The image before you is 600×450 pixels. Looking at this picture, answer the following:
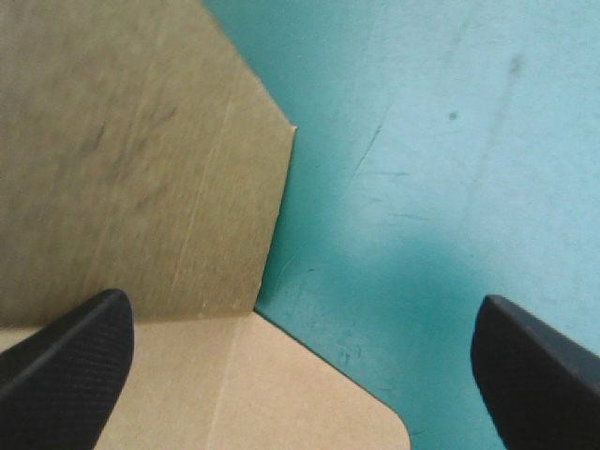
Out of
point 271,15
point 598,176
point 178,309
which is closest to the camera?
point 178,309

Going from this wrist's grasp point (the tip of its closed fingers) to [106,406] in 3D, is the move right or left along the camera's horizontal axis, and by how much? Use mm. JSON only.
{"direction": "left", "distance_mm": 46}

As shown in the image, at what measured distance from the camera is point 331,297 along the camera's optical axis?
23.9cm

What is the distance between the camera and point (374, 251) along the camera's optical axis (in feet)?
0.773

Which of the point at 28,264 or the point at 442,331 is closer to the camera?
the point at 28,264

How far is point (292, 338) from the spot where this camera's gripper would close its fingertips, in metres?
0.127

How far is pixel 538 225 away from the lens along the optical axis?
0.219 meters

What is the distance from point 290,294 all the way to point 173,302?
3.68 inches

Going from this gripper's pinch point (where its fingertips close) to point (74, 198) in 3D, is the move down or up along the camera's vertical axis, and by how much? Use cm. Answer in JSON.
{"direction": "up", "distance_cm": 3.3}

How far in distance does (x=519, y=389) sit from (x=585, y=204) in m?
0.148

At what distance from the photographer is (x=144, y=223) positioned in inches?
5.18

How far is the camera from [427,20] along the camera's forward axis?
237 mm

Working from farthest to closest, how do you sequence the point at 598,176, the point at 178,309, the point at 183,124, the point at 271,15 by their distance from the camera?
the point at 271,15 → the point at 598,176 → the point at 178,309 → the point at 183,124

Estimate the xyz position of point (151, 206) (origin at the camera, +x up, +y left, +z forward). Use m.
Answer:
(-0.001, 0.042, 0.133)

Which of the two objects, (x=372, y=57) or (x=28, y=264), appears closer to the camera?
(x=28, y=264)

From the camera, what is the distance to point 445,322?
225 millimetres

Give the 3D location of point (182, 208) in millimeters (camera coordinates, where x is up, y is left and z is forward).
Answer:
(-2, 37, 149)

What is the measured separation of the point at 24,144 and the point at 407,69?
192mm

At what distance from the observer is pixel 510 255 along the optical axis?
0.221 metres

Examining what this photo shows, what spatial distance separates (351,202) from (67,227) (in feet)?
0.516

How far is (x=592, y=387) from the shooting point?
0.257 feet

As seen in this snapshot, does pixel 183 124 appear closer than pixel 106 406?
No

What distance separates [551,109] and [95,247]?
8.18 inches

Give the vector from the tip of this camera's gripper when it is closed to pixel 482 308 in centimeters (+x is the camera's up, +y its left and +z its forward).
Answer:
(0.5, -4.5, -0.4)

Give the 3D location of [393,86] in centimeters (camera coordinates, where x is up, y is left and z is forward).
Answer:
(6.0, -4.9, 23.9)

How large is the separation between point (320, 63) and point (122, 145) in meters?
0.157

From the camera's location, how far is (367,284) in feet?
0.772
